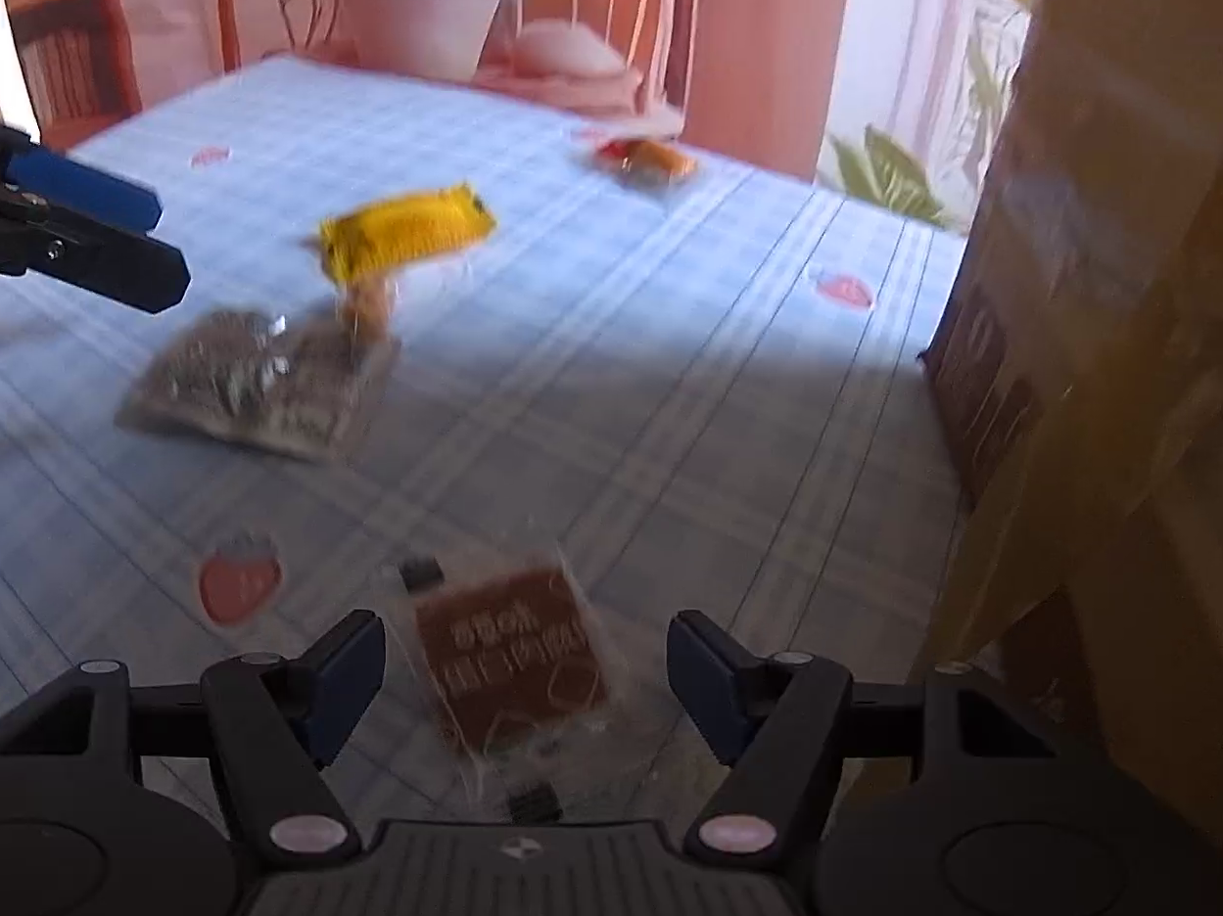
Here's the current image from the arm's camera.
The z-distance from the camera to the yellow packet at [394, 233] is 27.8 centimetres.
